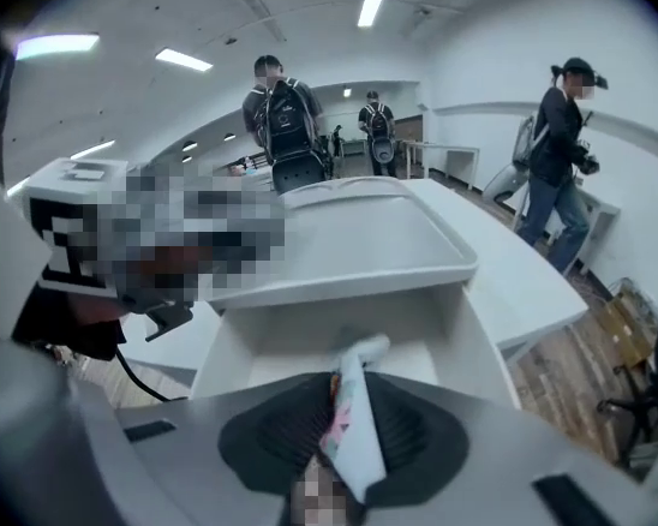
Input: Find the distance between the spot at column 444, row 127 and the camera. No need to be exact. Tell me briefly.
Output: 9 ft, roughly.
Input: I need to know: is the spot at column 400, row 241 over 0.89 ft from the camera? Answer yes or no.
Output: no
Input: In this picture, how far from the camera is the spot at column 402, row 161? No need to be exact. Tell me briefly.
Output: That's 15 ft.
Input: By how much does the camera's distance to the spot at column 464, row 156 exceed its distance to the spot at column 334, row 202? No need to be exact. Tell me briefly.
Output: 8 ft.
